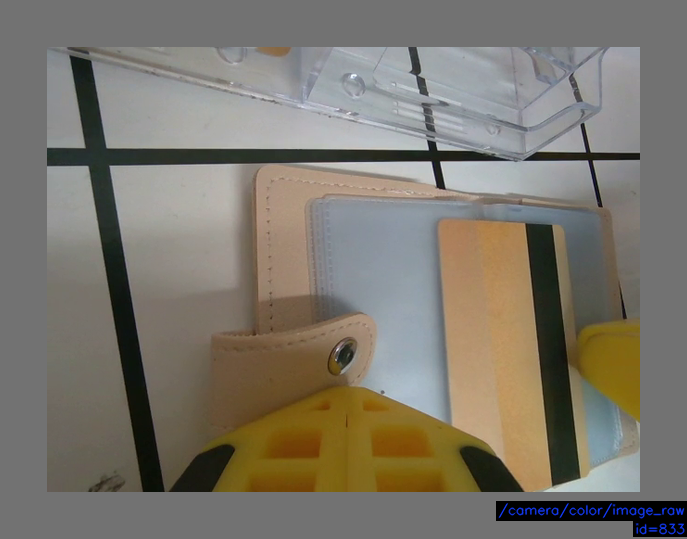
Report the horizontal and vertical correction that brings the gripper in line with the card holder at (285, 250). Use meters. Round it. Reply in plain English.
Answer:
0.02 m to the left and 0.04 m up in the end effector's frame.
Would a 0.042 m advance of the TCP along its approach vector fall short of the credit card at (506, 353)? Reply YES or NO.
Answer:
NO.
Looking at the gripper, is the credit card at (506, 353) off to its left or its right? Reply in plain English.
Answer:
I'd say right.
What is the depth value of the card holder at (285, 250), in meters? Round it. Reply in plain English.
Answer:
0.09 m.
